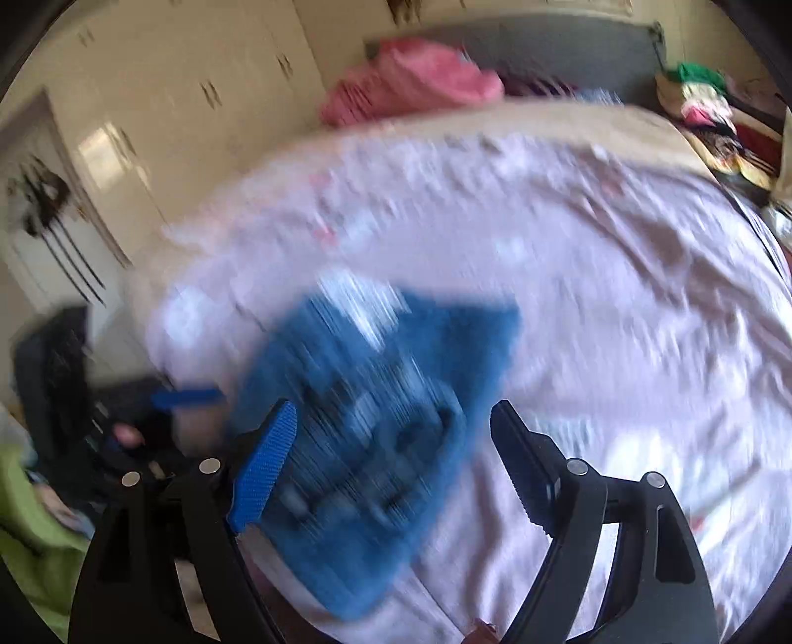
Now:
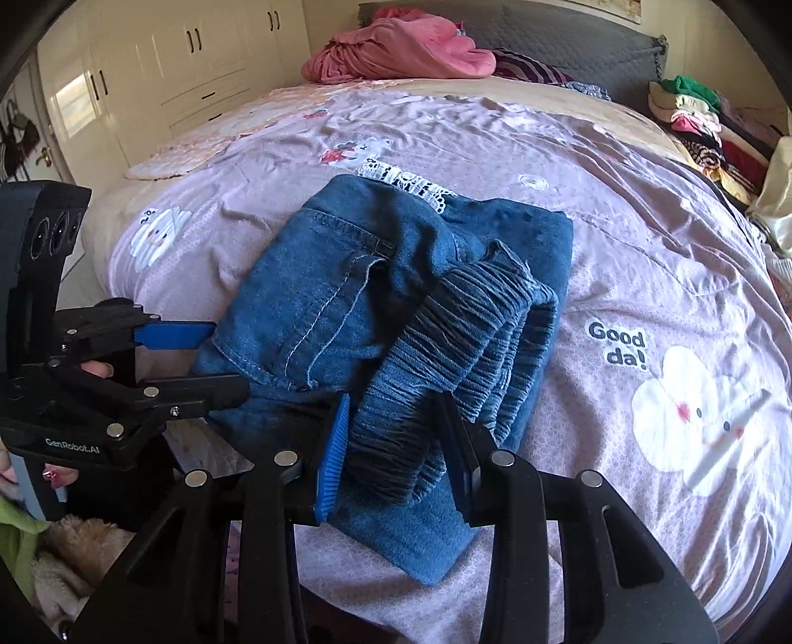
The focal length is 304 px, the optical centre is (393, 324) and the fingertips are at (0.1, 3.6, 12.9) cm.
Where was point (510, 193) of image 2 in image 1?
[481, 270]
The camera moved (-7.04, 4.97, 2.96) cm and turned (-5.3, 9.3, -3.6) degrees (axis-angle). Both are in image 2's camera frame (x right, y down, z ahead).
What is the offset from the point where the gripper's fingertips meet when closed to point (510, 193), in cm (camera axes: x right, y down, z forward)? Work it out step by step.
Match in image 1: (481, 270)
Lens distortion: too large to triangulate
Depth by eye ≈ 25.8 cm
Right of the camera ≈ 11.3 cm
Down from the camera ≈ -12.7 cm
Offset = (right, down, depth) - fingertips = (11.3, -12.7, 25.8) - (0.1, 3.6, 12.9) = (11.2, -16.3, 12.9) cm
Would closing now pinch that exact spot? no
